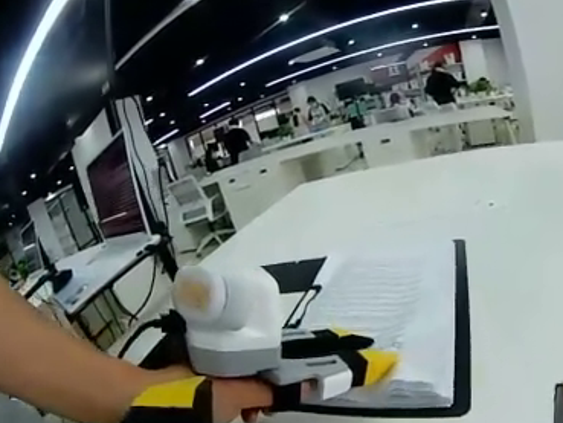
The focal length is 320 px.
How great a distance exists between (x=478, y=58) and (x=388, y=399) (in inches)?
277.40

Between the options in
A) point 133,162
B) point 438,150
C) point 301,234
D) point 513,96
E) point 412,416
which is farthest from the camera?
point 438,150

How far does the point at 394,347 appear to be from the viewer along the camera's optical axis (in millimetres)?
284

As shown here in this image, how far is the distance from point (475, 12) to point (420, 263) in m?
6.789

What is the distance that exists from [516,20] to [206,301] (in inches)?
116.38

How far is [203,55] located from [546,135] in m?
4.729

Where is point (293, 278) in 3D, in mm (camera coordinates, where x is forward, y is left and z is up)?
(547, -19, -114)

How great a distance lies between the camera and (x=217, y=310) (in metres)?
0.189

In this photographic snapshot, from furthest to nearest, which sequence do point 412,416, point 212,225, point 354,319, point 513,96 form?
point 212,225 → point 513,96 → point 354,319 → point 412,416

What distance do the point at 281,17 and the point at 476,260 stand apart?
191.31 inches

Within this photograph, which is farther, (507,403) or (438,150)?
(438,150)

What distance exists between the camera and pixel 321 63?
6034 millimetres

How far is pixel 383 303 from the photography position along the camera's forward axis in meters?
0.364

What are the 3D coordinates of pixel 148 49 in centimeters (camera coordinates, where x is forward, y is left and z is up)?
(379.7, 197.7, 220.0)

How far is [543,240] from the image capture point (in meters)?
0.348

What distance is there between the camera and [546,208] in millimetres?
427

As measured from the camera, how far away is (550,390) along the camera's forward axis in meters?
0.159

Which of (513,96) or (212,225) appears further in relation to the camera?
(212,225)

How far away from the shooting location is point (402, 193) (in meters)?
0.783

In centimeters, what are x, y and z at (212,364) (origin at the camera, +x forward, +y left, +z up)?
(19.6, 5.1, -9.8)

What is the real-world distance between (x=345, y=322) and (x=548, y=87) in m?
2.806

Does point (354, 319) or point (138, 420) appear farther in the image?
point (354, 319)

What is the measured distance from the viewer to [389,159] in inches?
95.08
